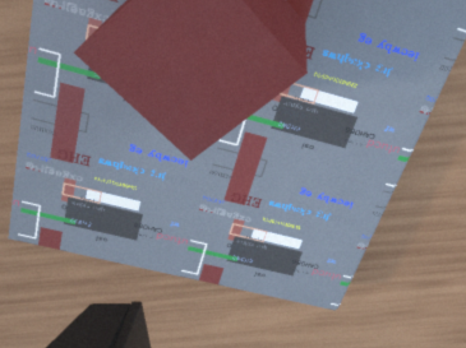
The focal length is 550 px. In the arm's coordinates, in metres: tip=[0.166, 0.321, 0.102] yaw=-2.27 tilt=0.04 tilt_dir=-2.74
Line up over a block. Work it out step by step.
Block: at (201, 43)
Where the gripper would land: (312, 112)
Error right in the image ≈ -0.028 m
Error up in the image ≈ 0.042 m
Image right, in the arm's axes = (cos(yaw), sin(yaw)) = (cos(-2.27), sin(-2.27)) = (-0.644, -0.765)
Image up, in the arm's axes = (-sin(yaw), cos(yaw)) = (0.765, -0.644)
Move = error right · image right + error up · image up = -0.028 · (-0.644, -0.765) + 0.042 · (0.765, -0.644) = (0.050, -0.006) m
Goal = tip + move = (0.166, 0.321) + (0.050, -0.006) = (0.216, 0.315) m
Distance to move = √(0.050² + (-0.006)²) = 0.050 m
Lined up before the move (within 0.02 m)? 0.050 ≥ 0.02, so no
